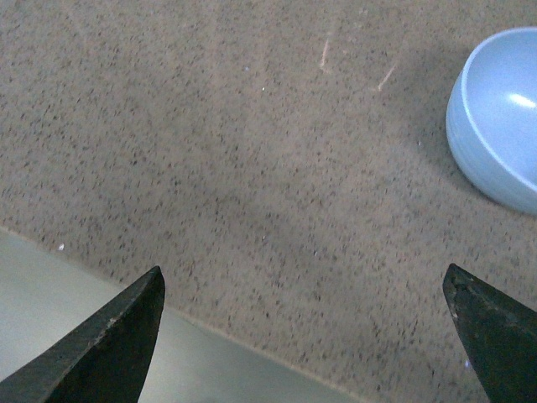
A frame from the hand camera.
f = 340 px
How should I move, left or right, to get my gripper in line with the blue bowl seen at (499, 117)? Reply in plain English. The side of the gripper that the blue bowl seen at (499, 117) is on is the right.
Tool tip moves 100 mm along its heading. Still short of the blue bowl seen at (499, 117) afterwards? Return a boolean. true
